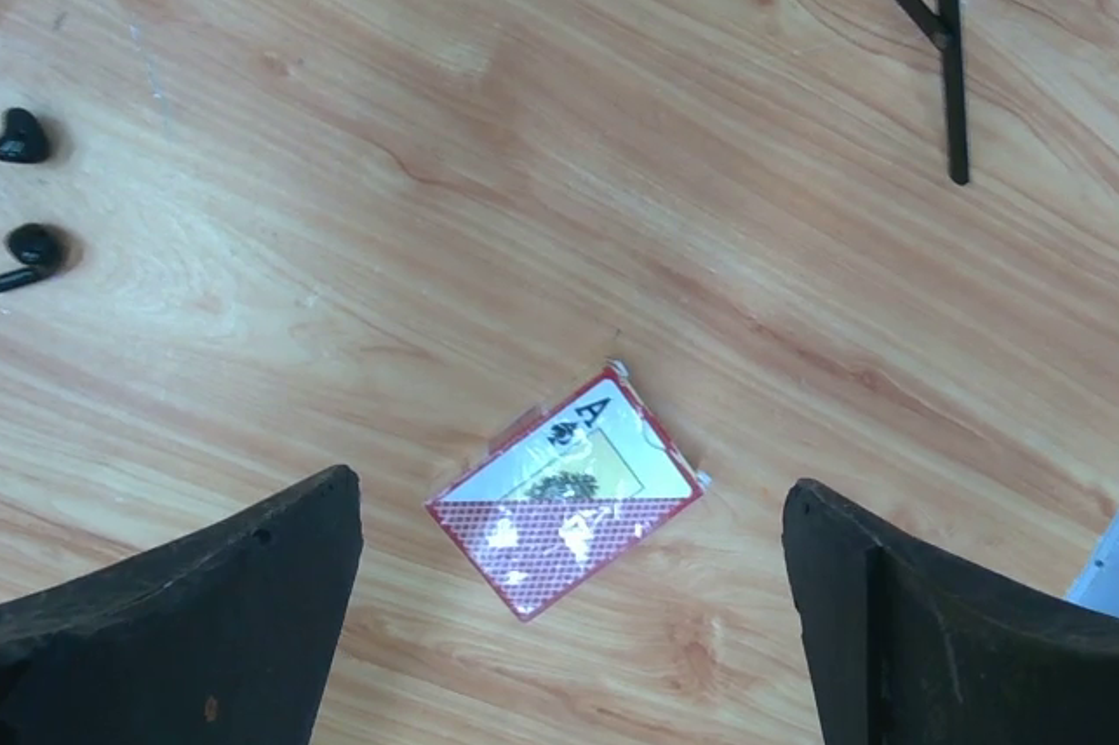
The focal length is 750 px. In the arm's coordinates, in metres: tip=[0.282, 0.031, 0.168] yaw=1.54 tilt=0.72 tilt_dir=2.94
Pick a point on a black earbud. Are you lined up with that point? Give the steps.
Black earbud: pixel (20, 147)
Going straight down, the gripper lands at: (531, 376)
Offset right in the picture ≈ -0.174 m
Offset up in the picture ≈ 0.086 m
Picture right, in the arm's axes = (cos(yaw), sin(yaw)) = (cos(1.54), sin(1.54)) = (0.031, 1.000)
Picture up, in the arm's axes = (-sin(yaw), cos(yaw)) = (-1.000, 0.031)
Move = offset right × picture right + offset up × picture up = -0.174 × (0.031, 1.000) + 0.086 × (-1.000, 0.031) = (-0.091, -0.171) m
Target = tip + move = (0.282, 0.031) + (-0.091, -0.171) = (0.191, -0.140) m
Length of the move = √((-0.091)² + (-0.171)²) = 0.194 m
Lined up (within 0.02 m)? 0.194 ≥ 0.02, so no
